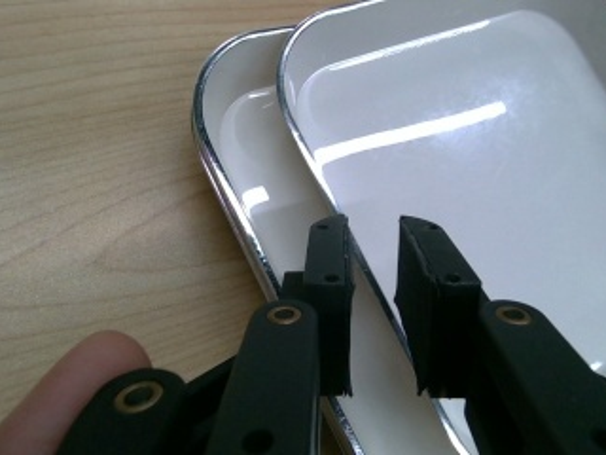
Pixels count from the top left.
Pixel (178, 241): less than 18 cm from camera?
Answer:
yes
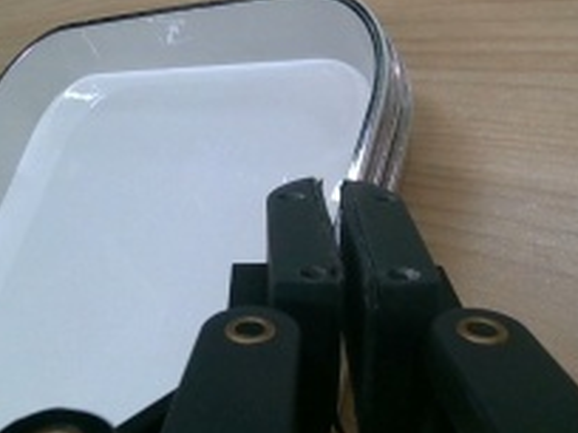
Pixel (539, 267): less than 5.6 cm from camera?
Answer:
no
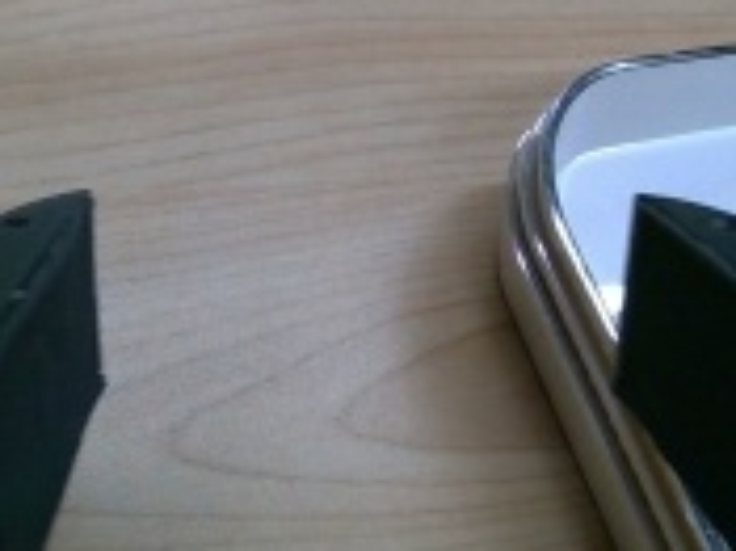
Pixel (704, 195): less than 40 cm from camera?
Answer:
yes
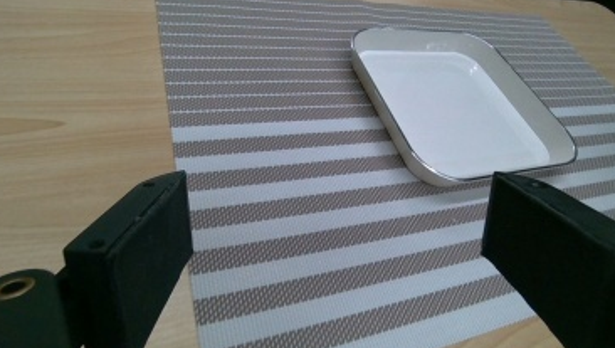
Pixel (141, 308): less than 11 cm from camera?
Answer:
yes
